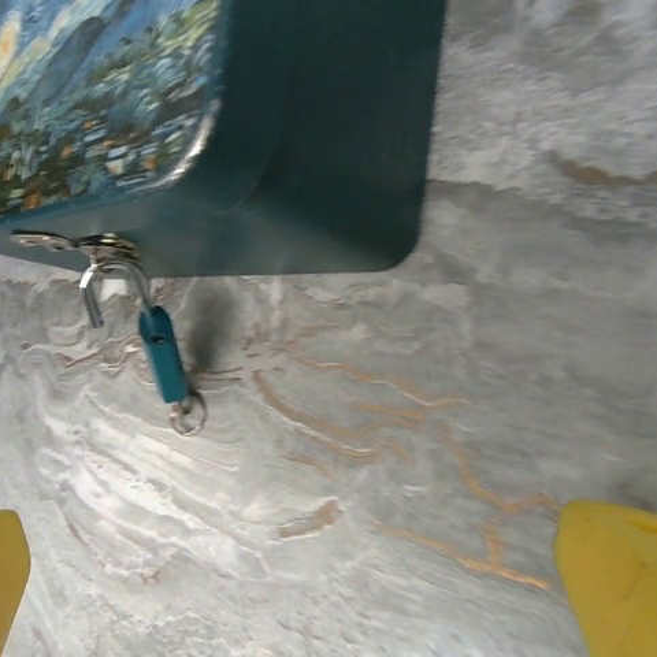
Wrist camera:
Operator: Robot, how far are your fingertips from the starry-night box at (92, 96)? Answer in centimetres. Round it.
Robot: 10 centimetres
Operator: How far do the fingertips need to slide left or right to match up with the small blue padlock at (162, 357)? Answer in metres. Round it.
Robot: 0.04 metres to the left
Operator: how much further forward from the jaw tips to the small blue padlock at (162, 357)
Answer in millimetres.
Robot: 87 millimetres
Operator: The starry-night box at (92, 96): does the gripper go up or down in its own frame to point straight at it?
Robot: up
